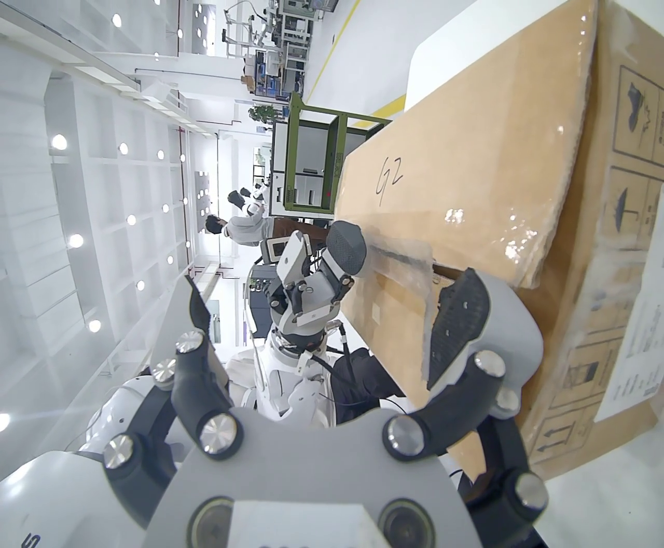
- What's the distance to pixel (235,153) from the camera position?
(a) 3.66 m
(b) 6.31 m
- (b)
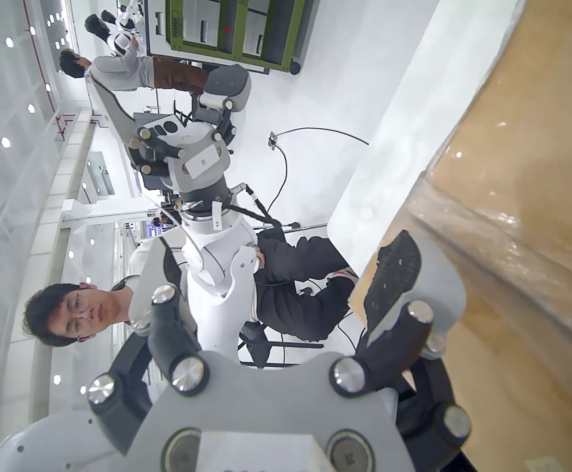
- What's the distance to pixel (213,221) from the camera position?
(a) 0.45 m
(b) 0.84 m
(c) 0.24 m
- (c)
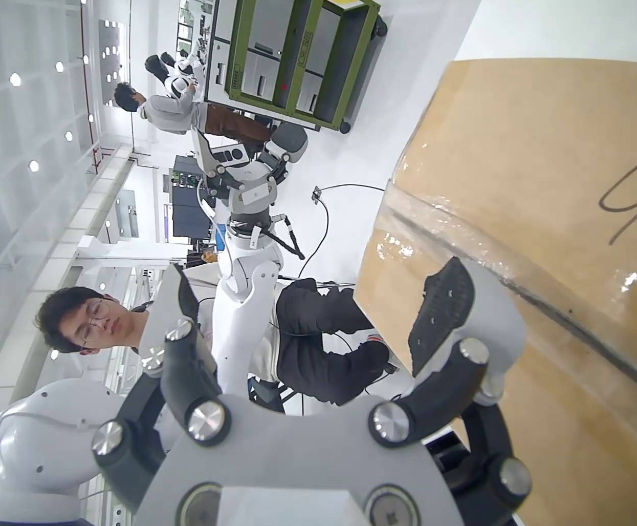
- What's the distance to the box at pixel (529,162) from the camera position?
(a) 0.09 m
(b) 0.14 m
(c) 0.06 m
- (b)
